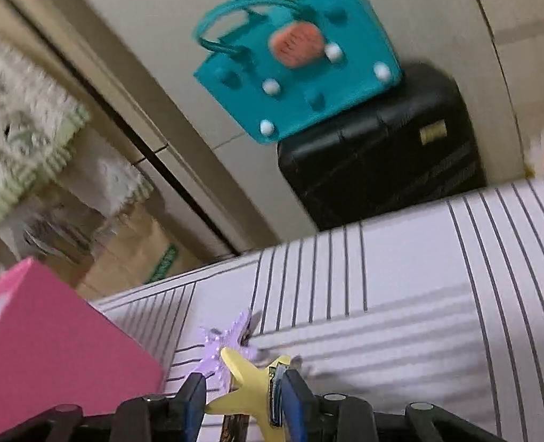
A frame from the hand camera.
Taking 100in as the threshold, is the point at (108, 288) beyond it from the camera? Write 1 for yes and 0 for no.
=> 0
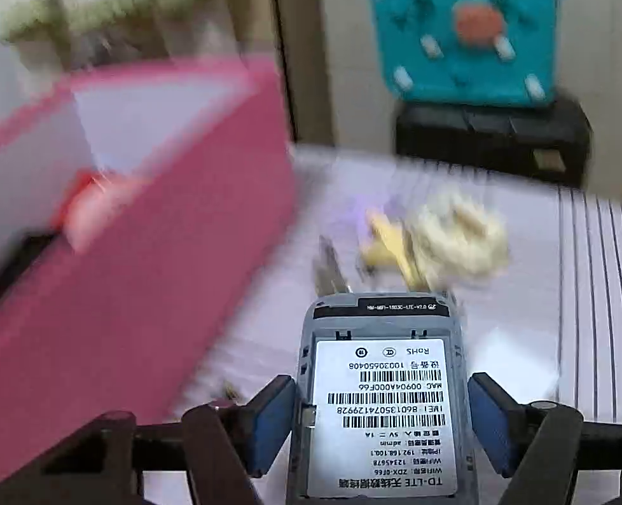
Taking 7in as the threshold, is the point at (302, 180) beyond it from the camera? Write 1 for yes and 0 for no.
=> 1
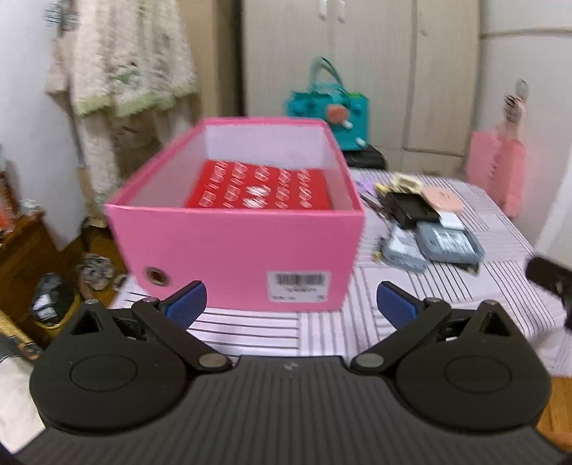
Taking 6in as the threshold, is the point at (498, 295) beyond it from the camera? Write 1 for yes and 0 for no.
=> 1
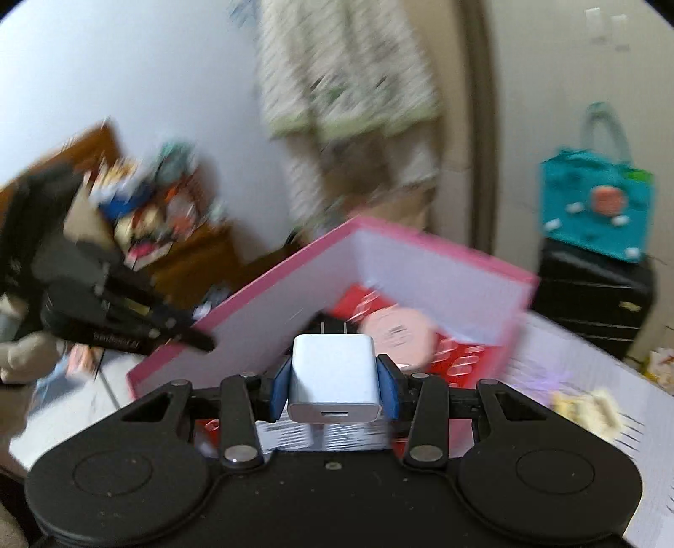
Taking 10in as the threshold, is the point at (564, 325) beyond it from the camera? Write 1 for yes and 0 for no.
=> 1
